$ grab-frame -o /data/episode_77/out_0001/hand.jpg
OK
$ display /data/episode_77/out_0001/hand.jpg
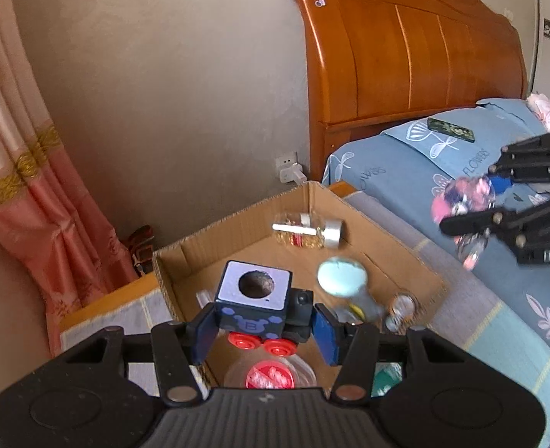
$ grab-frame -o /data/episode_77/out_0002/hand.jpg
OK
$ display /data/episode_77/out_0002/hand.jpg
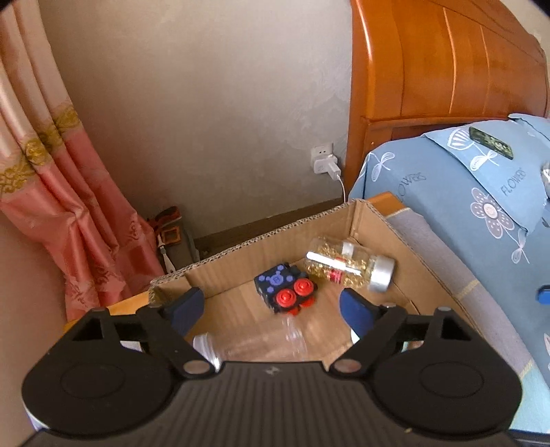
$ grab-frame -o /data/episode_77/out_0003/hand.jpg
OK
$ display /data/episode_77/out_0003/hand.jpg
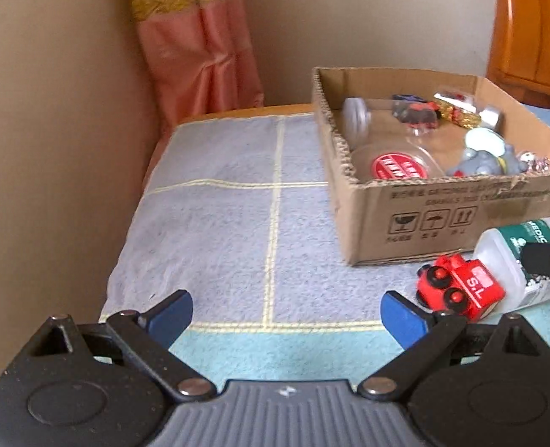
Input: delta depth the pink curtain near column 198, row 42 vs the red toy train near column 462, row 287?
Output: ~36.8 centimeters.
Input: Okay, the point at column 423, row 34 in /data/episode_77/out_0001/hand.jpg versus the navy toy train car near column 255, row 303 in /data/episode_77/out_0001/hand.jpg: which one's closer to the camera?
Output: The navy toy train car near column 255, row 303 in /data/episode_77/out_0001/hand.jpg.
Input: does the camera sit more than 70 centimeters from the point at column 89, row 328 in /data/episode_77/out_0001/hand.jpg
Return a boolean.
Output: False
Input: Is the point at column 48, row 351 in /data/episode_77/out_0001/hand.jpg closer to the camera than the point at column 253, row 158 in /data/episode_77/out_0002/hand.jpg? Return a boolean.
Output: True
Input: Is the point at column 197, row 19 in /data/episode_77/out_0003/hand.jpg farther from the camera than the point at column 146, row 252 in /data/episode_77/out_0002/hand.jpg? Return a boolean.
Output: False
